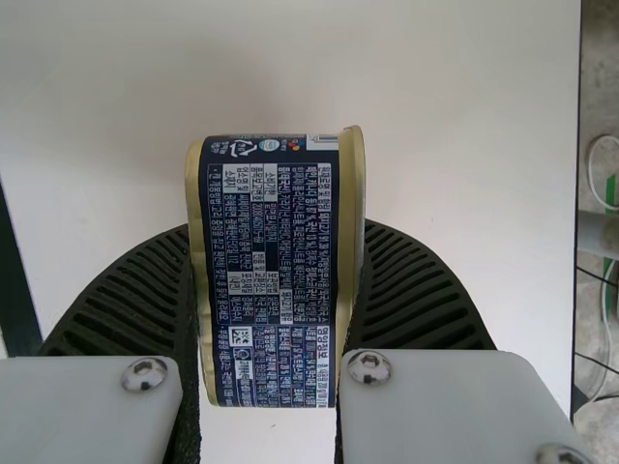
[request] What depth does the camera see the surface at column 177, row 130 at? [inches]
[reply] Roughly 7.3 in
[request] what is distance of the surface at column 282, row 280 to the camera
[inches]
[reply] Roughly 4.0 in
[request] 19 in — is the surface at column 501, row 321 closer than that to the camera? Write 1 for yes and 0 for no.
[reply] 1
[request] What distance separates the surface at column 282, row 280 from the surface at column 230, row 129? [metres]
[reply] Roughly 0.113 m
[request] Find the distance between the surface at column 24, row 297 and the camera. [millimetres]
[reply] Roughly 192 mm
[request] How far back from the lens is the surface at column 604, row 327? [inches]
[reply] Roughly 41.8 in
